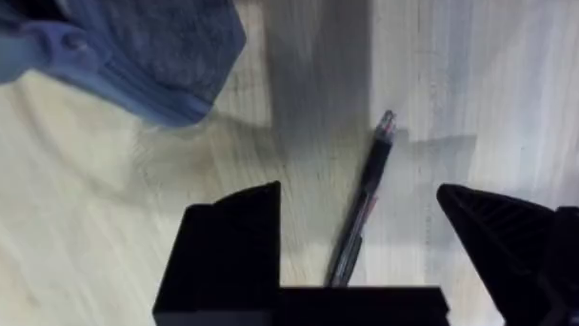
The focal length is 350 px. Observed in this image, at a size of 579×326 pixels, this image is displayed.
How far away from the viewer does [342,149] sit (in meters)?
0.22

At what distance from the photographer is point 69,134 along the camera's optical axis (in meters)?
0.20

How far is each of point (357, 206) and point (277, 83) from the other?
9.9 cm

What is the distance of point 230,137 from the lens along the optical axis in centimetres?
20.7

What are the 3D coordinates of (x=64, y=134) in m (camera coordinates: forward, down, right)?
(0.195, -0.016, -0.128)

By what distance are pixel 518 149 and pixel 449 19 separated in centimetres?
10.2

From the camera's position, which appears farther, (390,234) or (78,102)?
(390,234)

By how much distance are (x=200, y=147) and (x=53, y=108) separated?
0.267 ft

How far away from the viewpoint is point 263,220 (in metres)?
0.15

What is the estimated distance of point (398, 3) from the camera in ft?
0.62

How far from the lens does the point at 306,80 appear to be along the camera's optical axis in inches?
7.83

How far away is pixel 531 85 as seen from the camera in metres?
0.22

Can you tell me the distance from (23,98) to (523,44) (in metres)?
0.28

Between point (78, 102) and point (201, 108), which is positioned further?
point (78, 102)

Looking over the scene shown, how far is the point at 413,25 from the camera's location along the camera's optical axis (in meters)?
0.19

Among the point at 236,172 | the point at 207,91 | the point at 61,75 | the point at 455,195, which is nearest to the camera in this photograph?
the point at 61,75

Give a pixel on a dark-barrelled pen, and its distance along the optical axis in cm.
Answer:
(363, 199), 23.0 cm

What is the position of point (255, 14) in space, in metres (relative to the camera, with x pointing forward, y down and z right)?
(0.182, -0.078, -0.018)
